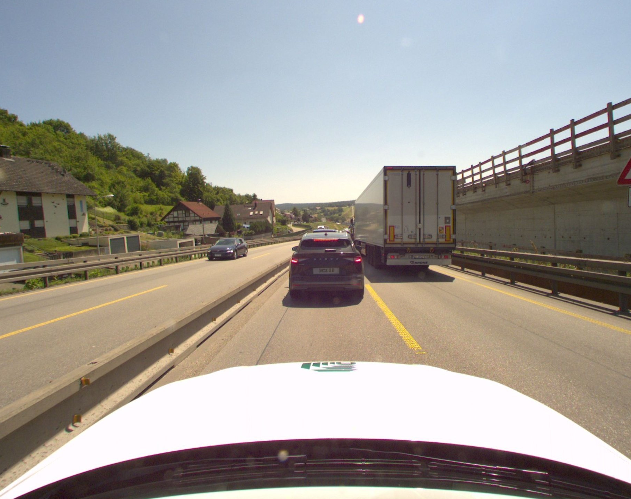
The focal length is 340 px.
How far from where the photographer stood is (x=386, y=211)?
1166 centimetres

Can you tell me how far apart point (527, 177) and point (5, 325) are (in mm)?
18100

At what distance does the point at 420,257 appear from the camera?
1189 cm

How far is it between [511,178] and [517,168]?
865mm

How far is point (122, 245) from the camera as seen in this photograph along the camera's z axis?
1703 inches

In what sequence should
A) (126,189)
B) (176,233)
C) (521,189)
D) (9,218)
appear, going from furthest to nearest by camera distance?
(126,189)
(176,233)
(9,218)
(521,189)

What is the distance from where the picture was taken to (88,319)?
271 inches

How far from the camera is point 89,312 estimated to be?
740cm

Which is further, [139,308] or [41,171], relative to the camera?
[41,171]

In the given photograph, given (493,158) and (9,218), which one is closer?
(493,158)

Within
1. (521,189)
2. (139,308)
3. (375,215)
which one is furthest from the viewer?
(521,189)

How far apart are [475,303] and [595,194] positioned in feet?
29.3

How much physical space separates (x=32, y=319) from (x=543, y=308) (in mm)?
10327

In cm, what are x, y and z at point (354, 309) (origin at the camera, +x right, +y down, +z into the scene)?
(84, 123, 709)

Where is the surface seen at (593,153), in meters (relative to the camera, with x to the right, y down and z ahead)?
(9.48, -3.23, 11.02)

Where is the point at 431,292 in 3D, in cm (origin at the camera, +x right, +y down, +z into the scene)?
(300, 108, 861)

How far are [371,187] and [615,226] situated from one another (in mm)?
9209

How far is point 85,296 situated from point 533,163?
17.2m

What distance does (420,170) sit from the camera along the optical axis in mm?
13736

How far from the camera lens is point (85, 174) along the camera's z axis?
250 ft

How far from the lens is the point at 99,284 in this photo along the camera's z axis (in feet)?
40.0

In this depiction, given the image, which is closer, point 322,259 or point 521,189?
point 322,259

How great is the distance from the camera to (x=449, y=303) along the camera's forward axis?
7.20 meters
